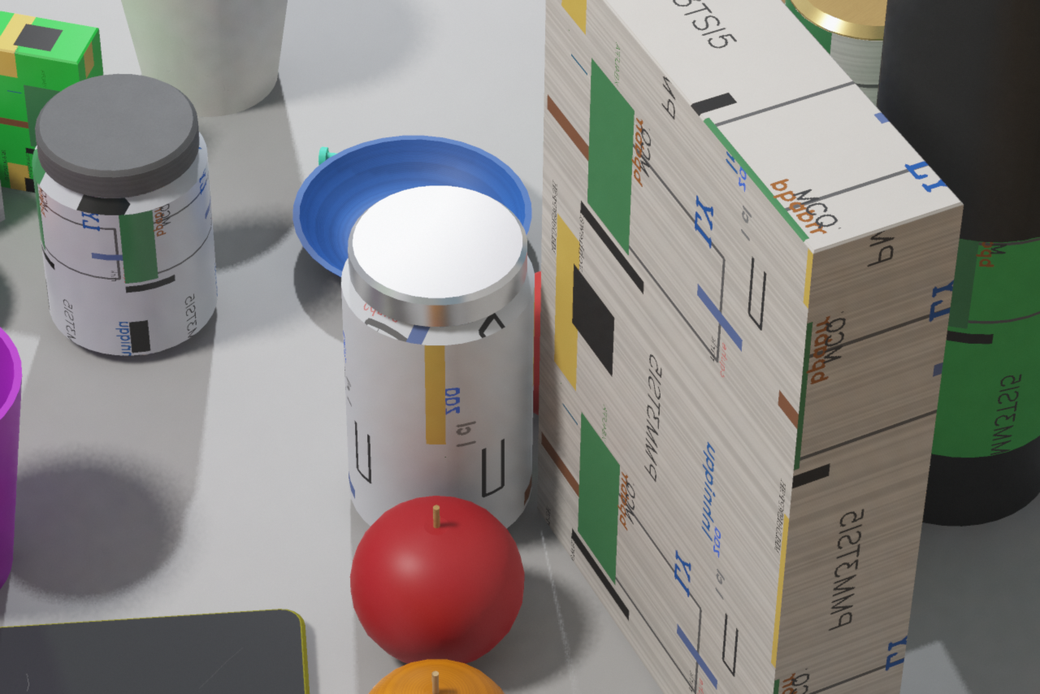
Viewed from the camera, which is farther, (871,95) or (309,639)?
(871,95)

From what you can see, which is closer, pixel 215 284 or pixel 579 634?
pixel 579 634

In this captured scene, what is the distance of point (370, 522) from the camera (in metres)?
1.35

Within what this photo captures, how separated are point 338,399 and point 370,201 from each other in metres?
0.12

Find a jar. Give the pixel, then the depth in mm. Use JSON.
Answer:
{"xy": [124, 214], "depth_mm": 1375}

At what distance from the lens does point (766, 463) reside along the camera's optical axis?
113.5 cm

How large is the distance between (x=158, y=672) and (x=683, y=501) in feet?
0.74

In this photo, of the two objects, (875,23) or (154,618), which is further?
(875,23)

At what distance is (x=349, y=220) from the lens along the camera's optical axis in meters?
1.50

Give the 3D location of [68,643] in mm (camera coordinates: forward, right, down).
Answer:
(1306, -177, 116)

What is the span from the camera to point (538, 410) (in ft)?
4.55

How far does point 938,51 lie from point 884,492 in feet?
0.57

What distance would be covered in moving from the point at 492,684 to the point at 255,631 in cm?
11.9

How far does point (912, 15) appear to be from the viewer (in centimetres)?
122.4

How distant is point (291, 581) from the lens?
134.2 centimetres

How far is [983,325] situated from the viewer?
1291 mm

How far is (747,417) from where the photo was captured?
1.14 m

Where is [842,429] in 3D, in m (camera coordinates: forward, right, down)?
(1.114, 0.108, 0.028)
